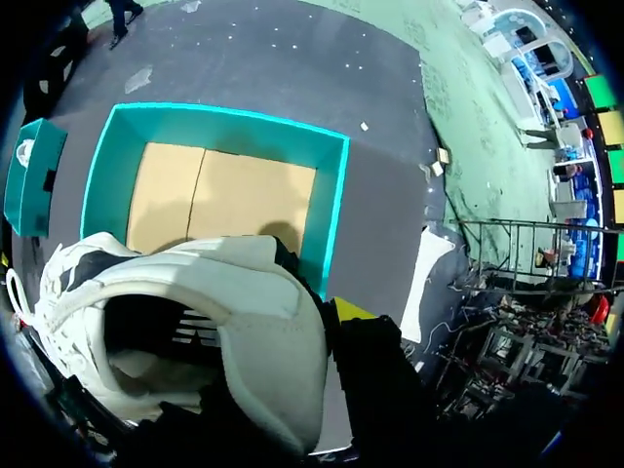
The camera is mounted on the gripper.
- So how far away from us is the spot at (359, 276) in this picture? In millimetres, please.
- It's 405 millimetres away.
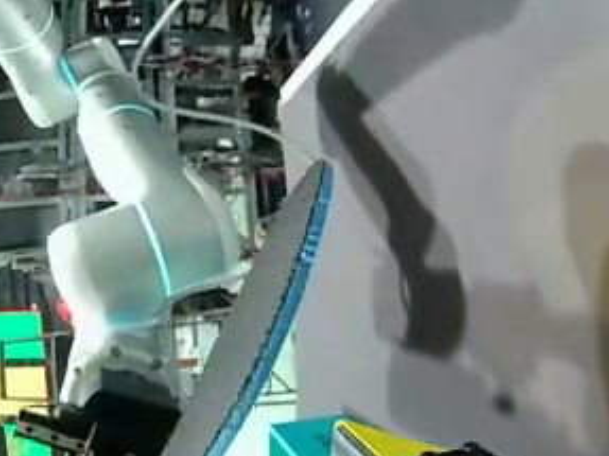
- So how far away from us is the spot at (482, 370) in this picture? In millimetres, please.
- It's 423 millimetres away.
